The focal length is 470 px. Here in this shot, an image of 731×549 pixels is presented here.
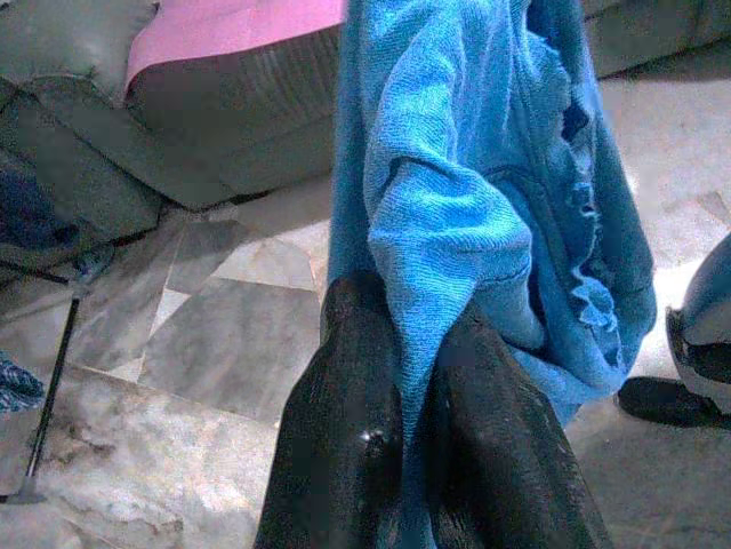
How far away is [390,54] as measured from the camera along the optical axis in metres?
0.098

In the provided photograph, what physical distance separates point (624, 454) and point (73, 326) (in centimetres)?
126.5

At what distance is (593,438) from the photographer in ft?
2.327

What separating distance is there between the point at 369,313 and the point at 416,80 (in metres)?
0.047

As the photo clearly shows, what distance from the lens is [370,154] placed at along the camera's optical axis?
0.088m

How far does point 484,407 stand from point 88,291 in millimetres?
1417

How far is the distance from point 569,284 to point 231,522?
87.4 cm

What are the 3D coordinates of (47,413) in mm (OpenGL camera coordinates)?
(-747, -328, -1072)

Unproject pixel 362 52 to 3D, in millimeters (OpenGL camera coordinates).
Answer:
(-1, 47, -100)

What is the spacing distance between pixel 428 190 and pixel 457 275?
0.052 ft

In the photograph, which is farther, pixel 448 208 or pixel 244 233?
pixel 244 233

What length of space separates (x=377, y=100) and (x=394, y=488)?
0.246 ft

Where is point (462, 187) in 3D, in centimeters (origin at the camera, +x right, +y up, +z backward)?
(1.7, 1.5, -8.4)

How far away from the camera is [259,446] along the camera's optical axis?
88.7cm

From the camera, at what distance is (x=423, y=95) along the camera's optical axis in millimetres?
88

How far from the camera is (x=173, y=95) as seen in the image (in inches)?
34.53

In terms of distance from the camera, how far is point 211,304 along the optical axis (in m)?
1.095

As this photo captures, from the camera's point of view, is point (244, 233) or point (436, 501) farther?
point (244, 233)

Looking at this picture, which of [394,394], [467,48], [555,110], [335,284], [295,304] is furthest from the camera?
[295,304]

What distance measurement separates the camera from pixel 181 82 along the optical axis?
0.859m

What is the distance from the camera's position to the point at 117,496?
36.45 inches

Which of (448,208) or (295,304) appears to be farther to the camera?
(295,304)

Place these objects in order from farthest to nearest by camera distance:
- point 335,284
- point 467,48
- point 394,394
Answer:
point 467,48 → point 335,284 → point 394,394
